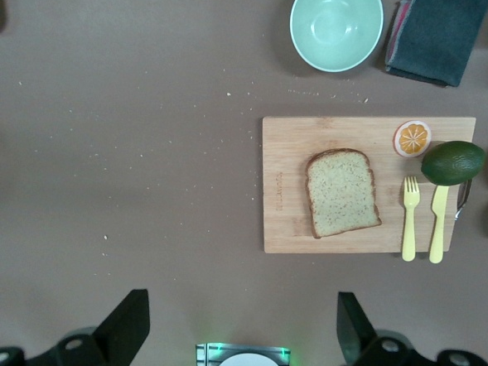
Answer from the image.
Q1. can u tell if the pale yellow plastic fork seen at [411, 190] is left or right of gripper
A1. Right.

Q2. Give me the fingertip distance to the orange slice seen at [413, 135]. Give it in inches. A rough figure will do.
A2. About 17 in.

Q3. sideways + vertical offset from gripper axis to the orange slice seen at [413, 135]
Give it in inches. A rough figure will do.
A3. 9 in right and 4 in up.

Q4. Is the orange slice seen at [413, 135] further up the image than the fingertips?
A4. Yes.

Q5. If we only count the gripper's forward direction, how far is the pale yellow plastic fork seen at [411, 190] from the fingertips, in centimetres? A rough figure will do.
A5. About 36 cm.

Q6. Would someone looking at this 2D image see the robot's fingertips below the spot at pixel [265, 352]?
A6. No.

